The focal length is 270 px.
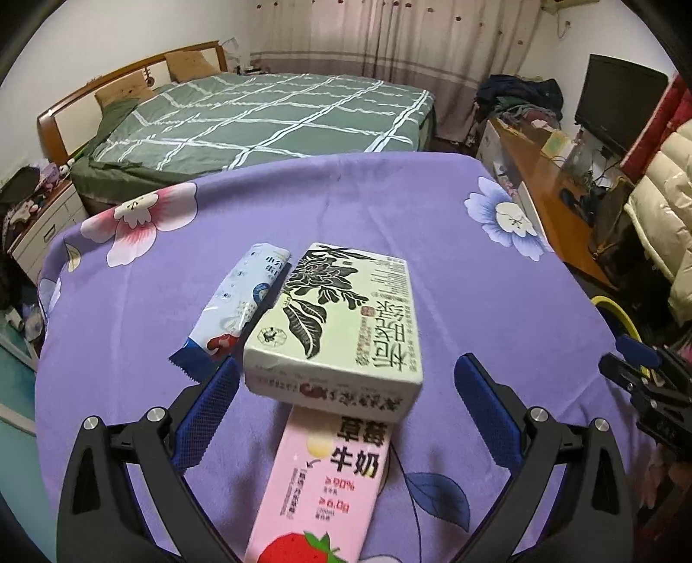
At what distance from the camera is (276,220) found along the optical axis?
24.4 cm

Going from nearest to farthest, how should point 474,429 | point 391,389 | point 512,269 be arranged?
point 391,389 → point 474,429 → point 512,269

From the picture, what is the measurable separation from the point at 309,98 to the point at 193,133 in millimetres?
644

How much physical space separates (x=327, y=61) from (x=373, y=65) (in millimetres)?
499

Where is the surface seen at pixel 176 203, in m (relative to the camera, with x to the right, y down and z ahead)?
(-0.177, -0.088, 0.235)

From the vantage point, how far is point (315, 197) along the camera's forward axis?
26.6 centimetres

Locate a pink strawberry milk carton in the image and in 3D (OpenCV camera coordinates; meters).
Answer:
(320,490), at (-0.010, 0.089, 0.090)

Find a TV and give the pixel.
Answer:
[619, 99]

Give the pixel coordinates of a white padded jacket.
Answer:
(665,216)

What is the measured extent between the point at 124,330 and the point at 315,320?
0.576ft

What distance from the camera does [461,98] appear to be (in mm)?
1934

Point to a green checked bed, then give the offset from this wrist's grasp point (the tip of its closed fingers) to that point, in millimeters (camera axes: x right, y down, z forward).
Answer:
(267,117), offset (-309, -727, 779)

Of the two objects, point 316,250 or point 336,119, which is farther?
point 336,119

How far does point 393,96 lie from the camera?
1241mm

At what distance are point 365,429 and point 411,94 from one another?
6.141 feet

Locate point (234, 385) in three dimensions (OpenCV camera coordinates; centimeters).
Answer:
(-4.7, 4.3, 10.2)

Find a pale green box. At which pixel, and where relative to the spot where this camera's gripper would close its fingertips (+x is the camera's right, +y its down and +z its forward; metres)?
[346, 320], offset (0.002, -0.019, -0.013)

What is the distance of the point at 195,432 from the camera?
2.60 inches

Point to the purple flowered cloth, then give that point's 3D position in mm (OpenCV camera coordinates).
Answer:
(475, 303), at (112, 15, 204)

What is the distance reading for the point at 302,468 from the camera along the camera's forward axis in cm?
9.7

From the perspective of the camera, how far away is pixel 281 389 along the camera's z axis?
0.102 m

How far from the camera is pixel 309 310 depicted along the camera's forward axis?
0.397 feet

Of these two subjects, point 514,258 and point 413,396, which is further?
point 514,258
